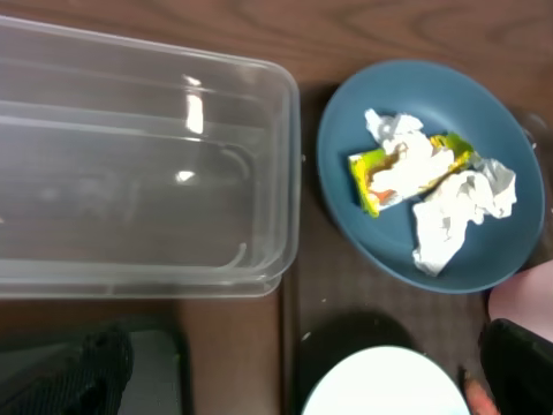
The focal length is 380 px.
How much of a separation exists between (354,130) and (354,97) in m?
0.030

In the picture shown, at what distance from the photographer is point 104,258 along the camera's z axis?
275 millimetres

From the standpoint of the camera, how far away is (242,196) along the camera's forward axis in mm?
307

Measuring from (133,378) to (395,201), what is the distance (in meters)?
0.238

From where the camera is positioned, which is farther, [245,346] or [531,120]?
[531,120]

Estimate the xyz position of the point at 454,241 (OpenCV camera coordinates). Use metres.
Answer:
(0.150, 0.028, 0.303)

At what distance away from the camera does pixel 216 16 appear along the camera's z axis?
1.186 feet

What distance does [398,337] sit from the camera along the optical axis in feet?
0.957

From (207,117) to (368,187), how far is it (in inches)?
5.39

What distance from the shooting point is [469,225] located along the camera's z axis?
32.7 centimetres

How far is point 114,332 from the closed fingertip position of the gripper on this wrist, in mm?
45

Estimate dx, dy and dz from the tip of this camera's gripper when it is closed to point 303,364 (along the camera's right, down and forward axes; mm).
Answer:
(14, 81, 178)

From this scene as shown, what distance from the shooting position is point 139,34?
342mm

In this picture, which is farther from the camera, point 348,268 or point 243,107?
point 348,268

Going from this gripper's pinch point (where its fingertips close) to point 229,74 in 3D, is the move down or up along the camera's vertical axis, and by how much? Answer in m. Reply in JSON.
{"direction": "up", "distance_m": 0.117}

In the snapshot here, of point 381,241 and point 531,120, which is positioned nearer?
point 381,241

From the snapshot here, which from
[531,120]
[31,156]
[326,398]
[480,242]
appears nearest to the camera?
[326,398]

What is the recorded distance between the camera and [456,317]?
1.002 feet

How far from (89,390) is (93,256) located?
0.691ft

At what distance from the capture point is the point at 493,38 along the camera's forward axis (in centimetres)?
42.3

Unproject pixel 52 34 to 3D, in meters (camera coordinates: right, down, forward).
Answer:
(-0.122, -0.095, 0.213)

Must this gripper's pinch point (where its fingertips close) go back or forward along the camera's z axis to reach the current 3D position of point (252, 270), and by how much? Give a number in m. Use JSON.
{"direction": "forward", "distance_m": 0.186}

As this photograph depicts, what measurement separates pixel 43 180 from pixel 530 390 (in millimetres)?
312

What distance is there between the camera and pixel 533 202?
0.298m

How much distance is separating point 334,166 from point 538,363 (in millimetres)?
259

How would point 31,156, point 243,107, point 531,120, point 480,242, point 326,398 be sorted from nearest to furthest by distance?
point 326,398, point 243,107, point 31,156, point 480,242, point 531,120

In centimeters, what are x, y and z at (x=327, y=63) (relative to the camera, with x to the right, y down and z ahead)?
(5.2, -14.2, 36.8)
